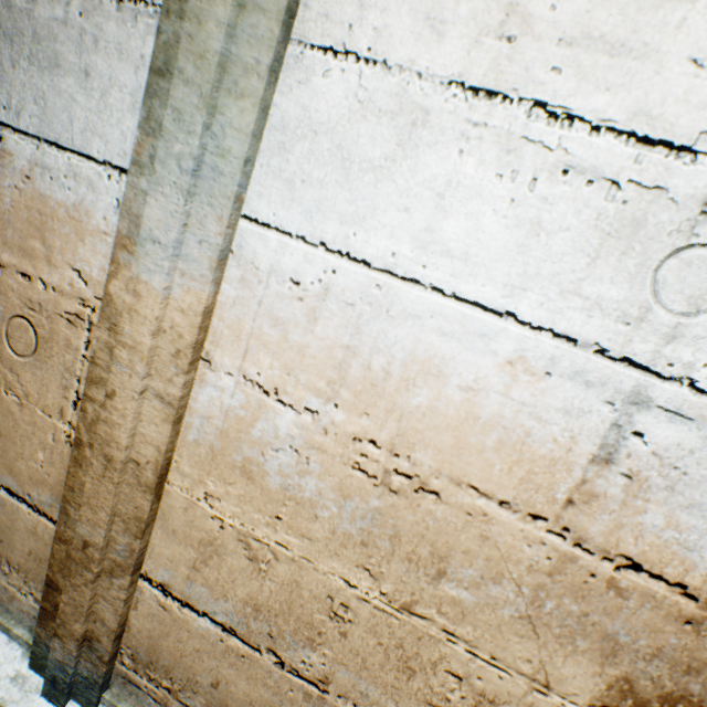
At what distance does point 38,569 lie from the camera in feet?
3.51

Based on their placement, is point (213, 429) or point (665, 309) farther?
point (213, 429)

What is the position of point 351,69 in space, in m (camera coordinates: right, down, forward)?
(0.00, -0.52, 0.65)

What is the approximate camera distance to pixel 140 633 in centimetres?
100

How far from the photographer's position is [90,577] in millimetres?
932

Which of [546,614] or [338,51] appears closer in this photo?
[338,51]

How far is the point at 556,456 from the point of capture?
66cm

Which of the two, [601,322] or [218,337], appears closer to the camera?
[601,322]

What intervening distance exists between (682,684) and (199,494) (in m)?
1.06

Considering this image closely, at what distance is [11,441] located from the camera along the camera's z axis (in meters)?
1.02

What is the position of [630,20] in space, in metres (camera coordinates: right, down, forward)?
(0.42, -0.51, 0.54)

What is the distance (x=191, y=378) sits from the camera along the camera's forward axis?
82 cm

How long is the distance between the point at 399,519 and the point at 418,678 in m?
0.39

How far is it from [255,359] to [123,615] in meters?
0.84

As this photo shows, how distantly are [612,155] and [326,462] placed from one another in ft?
2.51

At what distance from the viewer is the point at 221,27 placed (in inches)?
25.0

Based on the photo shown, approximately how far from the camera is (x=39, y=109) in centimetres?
83

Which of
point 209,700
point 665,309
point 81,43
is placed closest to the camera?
point 665,309

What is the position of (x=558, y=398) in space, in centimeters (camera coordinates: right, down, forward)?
(37, 8, 64)

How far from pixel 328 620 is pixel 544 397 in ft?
2.33

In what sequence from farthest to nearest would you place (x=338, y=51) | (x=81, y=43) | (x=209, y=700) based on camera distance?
(x=209, y=700)
(x=81, y=43)
(x=338, y=51)

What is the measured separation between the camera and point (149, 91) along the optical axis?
72 cm

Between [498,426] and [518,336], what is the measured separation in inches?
7.0
